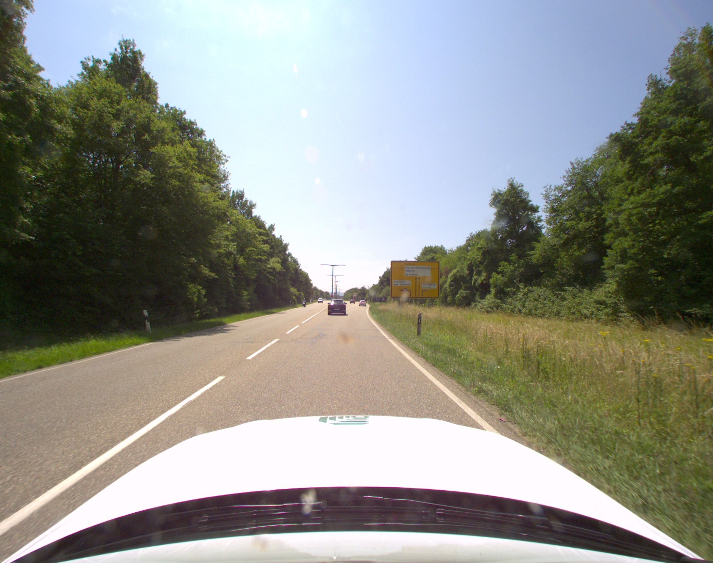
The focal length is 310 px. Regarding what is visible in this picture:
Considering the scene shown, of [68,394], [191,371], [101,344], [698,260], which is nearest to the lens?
[68,394]

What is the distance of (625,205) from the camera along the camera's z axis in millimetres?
17049

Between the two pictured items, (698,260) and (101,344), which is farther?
(698,260)

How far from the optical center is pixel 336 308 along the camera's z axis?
28878mm

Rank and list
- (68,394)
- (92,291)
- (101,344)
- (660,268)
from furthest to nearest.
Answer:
(660,268) > (92,291) > (101,344) > (68,394)

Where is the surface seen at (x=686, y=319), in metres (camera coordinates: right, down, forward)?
(16.17, 1.91, 16.20)

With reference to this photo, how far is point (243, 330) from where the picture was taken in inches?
597

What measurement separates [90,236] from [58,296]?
2.97 m

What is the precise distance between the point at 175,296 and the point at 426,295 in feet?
63.1

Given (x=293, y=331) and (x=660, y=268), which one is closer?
(x=293, y=331)

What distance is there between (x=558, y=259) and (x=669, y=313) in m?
15.8

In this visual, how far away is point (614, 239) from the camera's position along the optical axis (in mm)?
19787

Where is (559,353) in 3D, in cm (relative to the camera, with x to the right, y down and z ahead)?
(377, 134, 597)

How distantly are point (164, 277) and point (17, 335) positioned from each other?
325 inches

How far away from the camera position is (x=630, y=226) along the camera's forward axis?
18.5 metres

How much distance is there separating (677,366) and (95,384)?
9.12 metres

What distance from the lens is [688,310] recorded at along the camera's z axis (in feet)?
50.5

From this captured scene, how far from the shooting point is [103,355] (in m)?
8.39

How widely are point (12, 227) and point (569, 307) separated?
105 feet

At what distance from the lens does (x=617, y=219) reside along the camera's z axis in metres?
20.1

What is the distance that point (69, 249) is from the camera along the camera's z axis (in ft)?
39.6

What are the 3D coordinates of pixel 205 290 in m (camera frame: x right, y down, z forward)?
(-12.96, 0.77, 25.98)

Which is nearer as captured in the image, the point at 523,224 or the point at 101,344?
the point at 101,344
